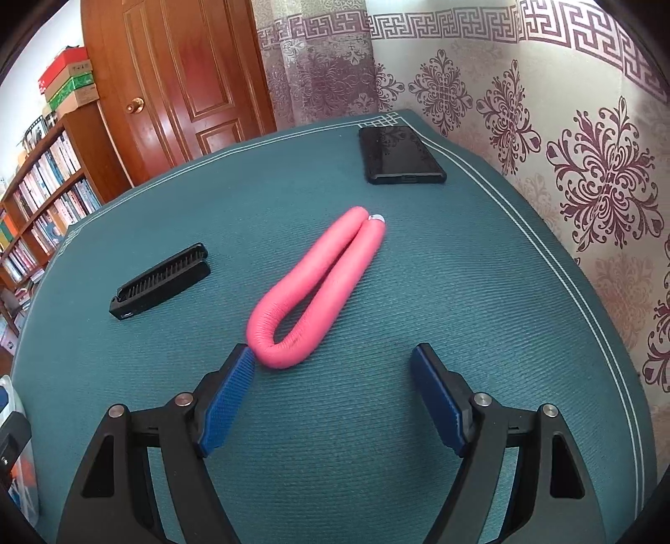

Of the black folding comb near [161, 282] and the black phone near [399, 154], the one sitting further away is the black phone.
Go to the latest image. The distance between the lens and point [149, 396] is 12.3cm.
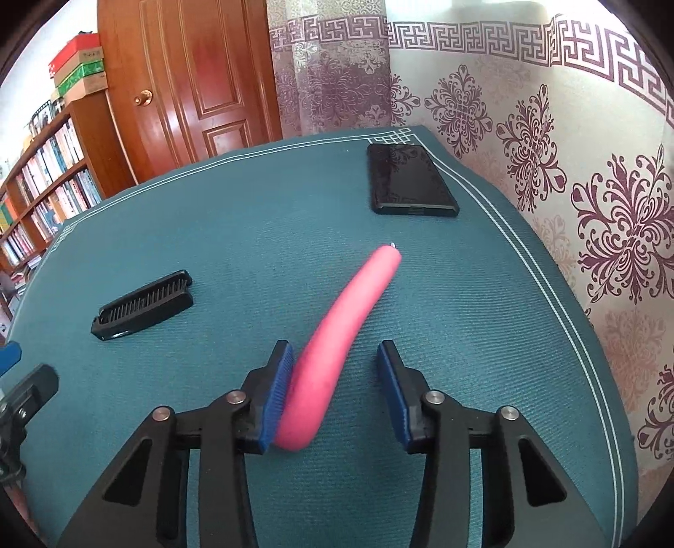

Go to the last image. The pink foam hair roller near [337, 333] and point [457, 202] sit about 18.2cm from each other.
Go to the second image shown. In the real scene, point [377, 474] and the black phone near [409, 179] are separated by 24.0cm, point to point.
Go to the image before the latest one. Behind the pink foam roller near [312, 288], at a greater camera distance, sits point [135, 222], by 12.5cm.
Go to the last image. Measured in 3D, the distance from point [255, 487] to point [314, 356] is 7.3cm.
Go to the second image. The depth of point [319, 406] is 9.9cm.
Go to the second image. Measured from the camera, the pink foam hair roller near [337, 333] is 11.4cm away.
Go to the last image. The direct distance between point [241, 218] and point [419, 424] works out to 22.0cm.
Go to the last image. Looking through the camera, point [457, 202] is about 21.5cm away.
